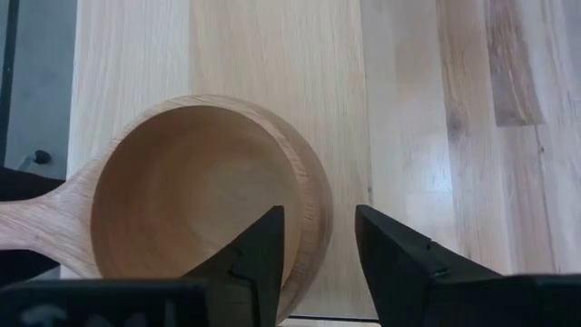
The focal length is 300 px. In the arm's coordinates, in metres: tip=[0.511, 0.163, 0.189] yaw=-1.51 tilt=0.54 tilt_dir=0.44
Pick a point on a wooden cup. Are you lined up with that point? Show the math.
Wooden cup: at (209, 162)
Going straight down, the gripper lands at: (319, 214)
Gap right in the picture ~ -0.057 m
Gap up in the picture ~ 0.024 m
Picture right, in the arm's axes = (cos(yaw), sin(yaw)) = (cos(-1.51), sin(-1.51)) = (0.061, -0.998)
Picture up, in the arm's axes = (-sin(yaw), cos(yaw)) = (0.998, 0.061)
Move = gap right * picture right + gap up * picture up = -0.057 * (0.061, -0.998) + 0.024 * (0.998, 0.061) = (0.020, 0.058) m
Goal = tip + move = (0.511, 0.163) + (0.020, 0.058) = (0.531, 0.221) m
Length of the move = sqrt(0.020**2 + 0.058**2) = 0.061 m
Lined up (within 0.02 m)? 0.061 >= 0.02, so no
